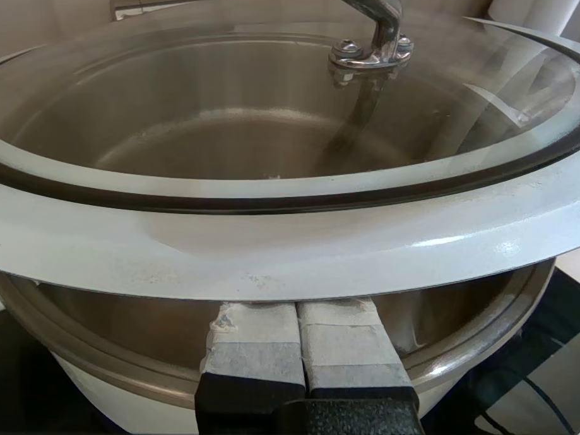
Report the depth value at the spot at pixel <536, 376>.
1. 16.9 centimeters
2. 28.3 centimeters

2.

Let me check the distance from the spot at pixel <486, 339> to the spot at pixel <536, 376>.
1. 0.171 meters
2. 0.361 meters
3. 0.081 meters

1.

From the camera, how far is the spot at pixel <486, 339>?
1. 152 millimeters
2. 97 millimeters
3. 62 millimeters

1.

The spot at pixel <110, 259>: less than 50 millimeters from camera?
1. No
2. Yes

1.

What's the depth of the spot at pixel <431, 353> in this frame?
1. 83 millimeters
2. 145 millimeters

2.

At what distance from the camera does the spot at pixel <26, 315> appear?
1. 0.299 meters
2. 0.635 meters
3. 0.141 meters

3.

